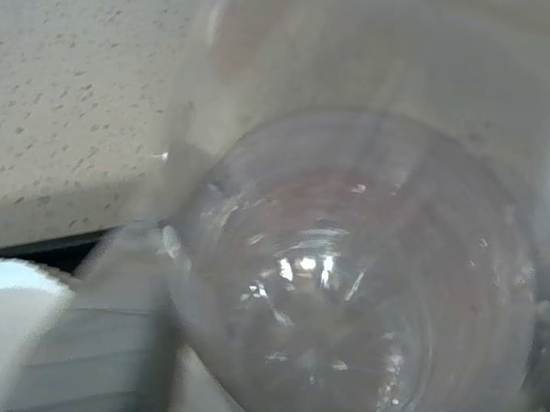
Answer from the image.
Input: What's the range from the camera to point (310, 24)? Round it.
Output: Approximately 20 cm.
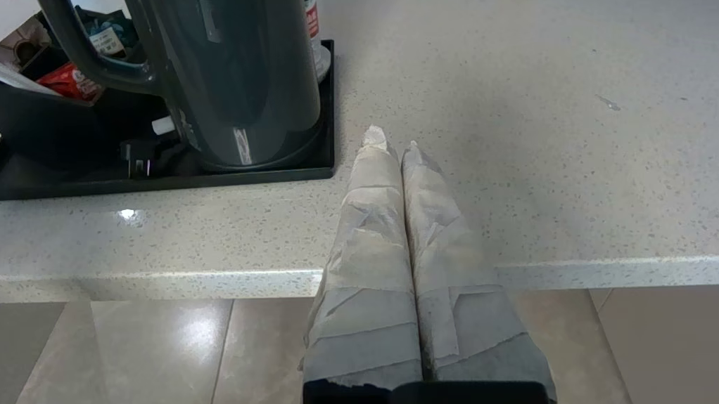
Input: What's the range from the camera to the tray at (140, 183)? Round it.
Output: Approximately 40 cm.
